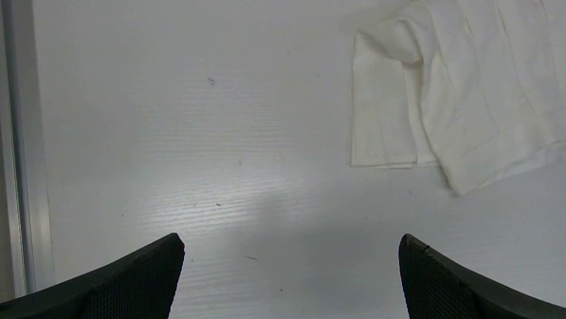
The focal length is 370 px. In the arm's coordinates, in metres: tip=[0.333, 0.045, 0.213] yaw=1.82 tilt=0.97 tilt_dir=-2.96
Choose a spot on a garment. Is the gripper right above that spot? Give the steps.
Garment: at (481, 80)
Spot straight below the gripper: (277, 233)
Error right in the picture ≈ 0.203 m
Error up in the picture ≈ 0.155 m
Picture right, in the arm's axes = (cos(yaw), sin(yaw)) = (cos(1.82), sin(1.82)) = (-0.247, 0.969)
Picture up, in the arm's axes = (-sin(yaw), cos(yaw)) = (-0.969, -0.247)
Move = error right * picture right + error up * picture up = 0.203 * (-0.247, 0.969) + 0.155 * (-0.969, -0.247) = (-0.200, 0.158) m
Target = tip + move = (0.333, 0.045) + (-0.200, 0.158) = (0.133, 0.203) m
Length of the move = sqrt((-0.200)^2 + 0.158^2) = 0.255 m
Lined up (within 0.02 m)? 0.255 >= 0.02, so no
